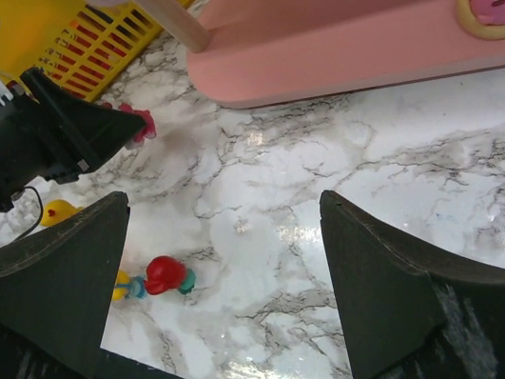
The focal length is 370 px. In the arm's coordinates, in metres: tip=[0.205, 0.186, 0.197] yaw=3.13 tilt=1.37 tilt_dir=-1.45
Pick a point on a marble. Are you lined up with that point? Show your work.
Marble: pixel (437, 157)
Spot straight below the gripper: (360, 264)
Gap right in the image ≈ 0.071 m
Gap up in the image ≈ 0.071 m
Image right, in the arm's axes = (cos(yaw), sin(yaw)) = (cos(3.13), sin(3.13)) = (-1.000, 0.012)
Image up, in the arm's axes = (-sin(yaw), cos(yaw)) = (-0.012, -1.000)
Move = gap right × image right + gap up × image up = 0.071 × (-1.000, 0.012) + 0.071 × (-0.012, -1.000) = (-0.072, -0.070) m
Target = tip + move = (0.205, 0.186) + (-0.072, -0.070) = (0.133, 0.116) m
Length of the move = √((-0.072)² + (-0.070)²) = 0.100 m
Lined up (within 0.02 m)? 0.100 ≥ 0.02, so no
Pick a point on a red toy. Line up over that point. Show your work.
Red toy: pixel (168, 274)
Spot straight below the gripper: (360, 264)
Gap right in the image ≈ -0.158 m
Gap up in the image ≈ 0.001 m
Image right, in the arm's axes = (cos(yaw), sin(yaw)) = (cos(3.13), sin(3.13)) = (-1.000, 0.012)
Image up, in the arm's axes = (-sin(yaw), cos(yaw)) = (-0.012, -1.000)
Move = gap right × image right + gap up × image up = -0.158 × (-1.000, 0.012) + 0.001 × (-0.012, -1.000) = (0.158, -0.003) m
Target = tip + move = (0.205, 0.186) + (0.158, -0.003) = (0.363, 0.183) m
Length of the move = √(0.158² + (-0.003)²) = 0.158 m
Lined up before the move (within 0.02 m)? 0.158 ≥ 0.02, so no
